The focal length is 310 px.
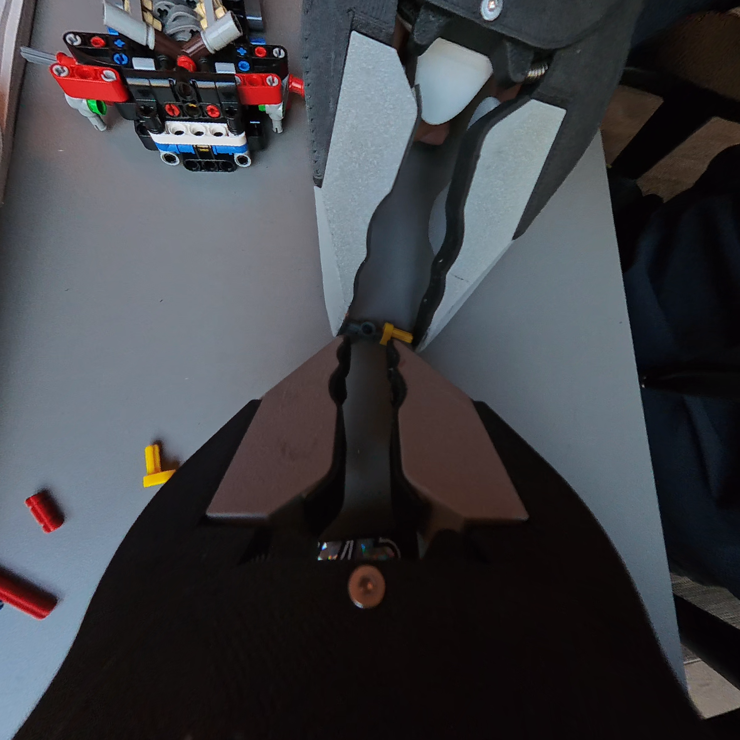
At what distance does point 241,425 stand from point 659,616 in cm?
23.4

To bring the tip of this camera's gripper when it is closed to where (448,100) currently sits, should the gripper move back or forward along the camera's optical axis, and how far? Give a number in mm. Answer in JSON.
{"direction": "back", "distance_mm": 37}

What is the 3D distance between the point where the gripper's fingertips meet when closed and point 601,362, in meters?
0.14

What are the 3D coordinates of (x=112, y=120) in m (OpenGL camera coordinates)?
(-0.124, 0.120, -0.150)

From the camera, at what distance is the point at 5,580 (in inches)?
4.52

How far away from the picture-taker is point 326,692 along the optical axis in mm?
40

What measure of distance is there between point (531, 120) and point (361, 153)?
5.6cm

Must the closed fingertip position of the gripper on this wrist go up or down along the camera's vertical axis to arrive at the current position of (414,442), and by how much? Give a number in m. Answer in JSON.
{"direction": "down", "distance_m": 0.034}

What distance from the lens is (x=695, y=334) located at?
0.19 metres

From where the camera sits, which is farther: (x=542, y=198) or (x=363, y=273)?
(x=363, y=273)

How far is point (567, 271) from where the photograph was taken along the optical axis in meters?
0.19

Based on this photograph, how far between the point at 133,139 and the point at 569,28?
0.598ft

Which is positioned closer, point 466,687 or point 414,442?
point 466,687

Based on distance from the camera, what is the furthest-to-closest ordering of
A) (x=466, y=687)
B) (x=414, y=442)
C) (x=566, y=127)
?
1. (x=566, y=127)
2. (x=414, y=442)
3. (x=466, y=687)

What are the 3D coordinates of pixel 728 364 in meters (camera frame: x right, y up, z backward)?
(0.201, 0.003, -0.174)

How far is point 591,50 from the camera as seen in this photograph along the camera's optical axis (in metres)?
0.09

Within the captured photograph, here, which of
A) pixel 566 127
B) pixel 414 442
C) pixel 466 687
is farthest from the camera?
pixel 566 127

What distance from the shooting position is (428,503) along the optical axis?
67mm

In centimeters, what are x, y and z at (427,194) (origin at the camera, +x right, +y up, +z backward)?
(3.3, 10.0, -17.8)

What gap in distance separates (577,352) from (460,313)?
0.07 metres

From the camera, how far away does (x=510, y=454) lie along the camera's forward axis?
78mm

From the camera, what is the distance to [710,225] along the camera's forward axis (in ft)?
0.65

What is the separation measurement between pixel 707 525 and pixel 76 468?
13.75 inches

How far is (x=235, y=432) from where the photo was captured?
0.08 metres

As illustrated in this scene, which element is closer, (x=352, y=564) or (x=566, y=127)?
(x=352, y=564)

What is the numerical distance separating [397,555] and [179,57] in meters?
0.23

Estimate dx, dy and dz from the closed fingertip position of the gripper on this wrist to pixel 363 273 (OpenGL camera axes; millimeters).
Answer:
(-3, 36, -11)
